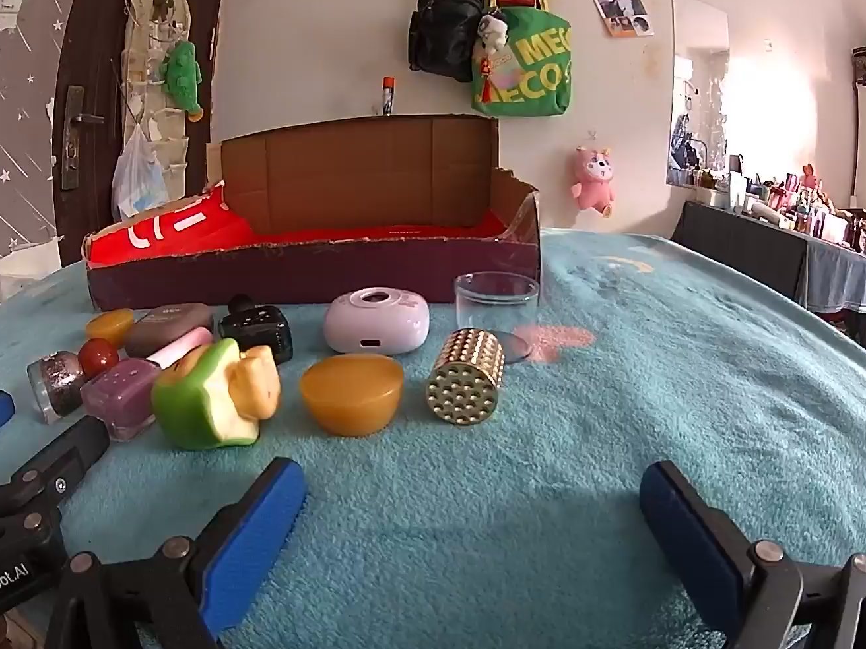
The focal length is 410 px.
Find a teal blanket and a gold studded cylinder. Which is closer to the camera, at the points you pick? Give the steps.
Teal blanket: at (476, 586), depth: about 8.3 cm
Gold studded cylinder: at (469, 365), depth: about 13.2 cm
Compare the depths: 8.3 < 13.2
Closer to the camera: teal blanket
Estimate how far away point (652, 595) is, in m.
0.077
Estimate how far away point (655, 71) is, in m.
1.154
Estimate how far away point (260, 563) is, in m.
0.074
